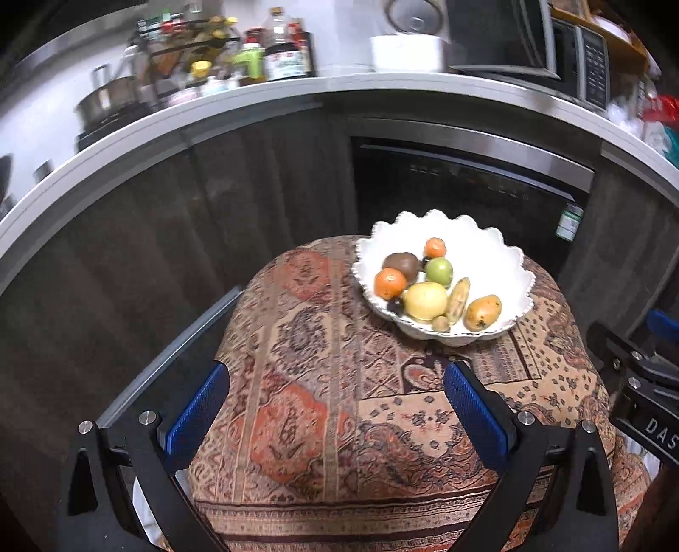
Query: Please tell me whether the surface at x=361, y=478 or the surface at x=288, y=392 is farther from the camera.
Result: the surface at x=288, y=392
Query: Please tell me whether the surface at x=194, y=178 or the surface at x=401, y=468 is farther from the camera.
Result: the surface at x=194, y=178
Query: Please tell me whether the surface at x=215, y=429 or the surface at x=342, y=126 is farther from the camera.
Result: the surface at x=342, y=126
